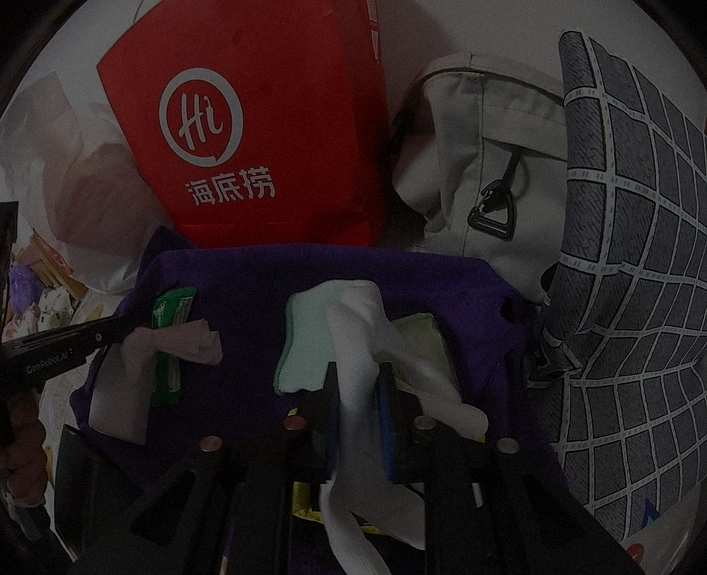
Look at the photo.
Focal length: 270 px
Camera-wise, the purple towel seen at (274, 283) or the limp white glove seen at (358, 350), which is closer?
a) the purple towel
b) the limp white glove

b)

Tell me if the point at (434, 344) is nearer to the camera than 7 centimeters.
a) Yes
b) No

b)

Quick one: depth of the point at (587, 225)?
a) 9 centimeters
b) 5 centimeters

a)

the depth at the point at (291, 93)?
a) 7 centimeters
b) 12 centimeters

b)

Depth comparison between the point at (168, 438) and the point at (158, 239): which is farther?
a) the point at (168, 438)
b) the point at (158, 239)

b)

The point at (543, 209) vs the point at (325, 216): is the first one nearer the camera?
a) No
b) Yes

b)

